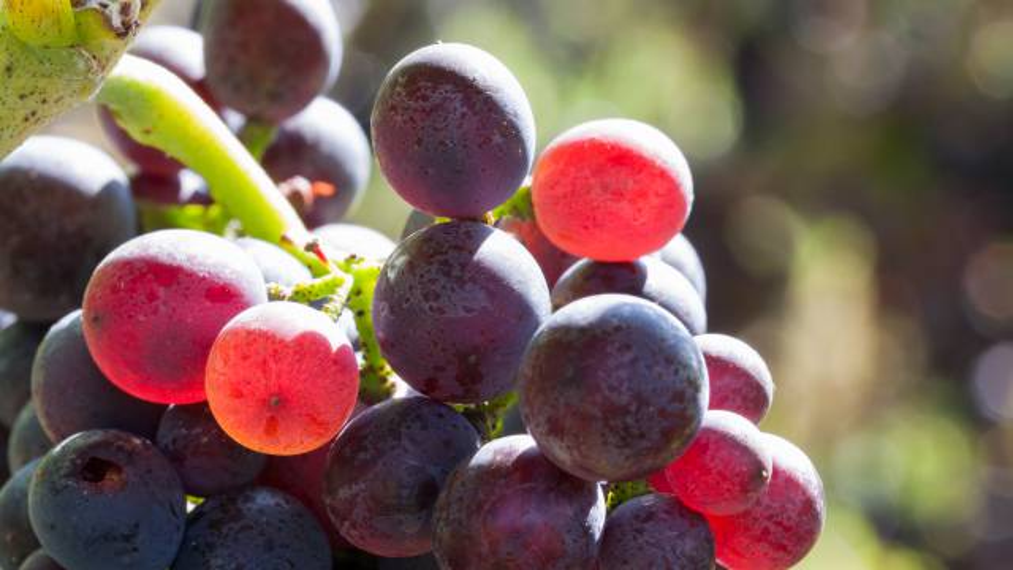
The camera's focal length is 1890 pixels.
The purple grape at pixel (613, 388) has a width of 1.5 cm.
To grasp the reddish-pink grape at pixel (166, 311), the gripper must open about 1.6 cm.
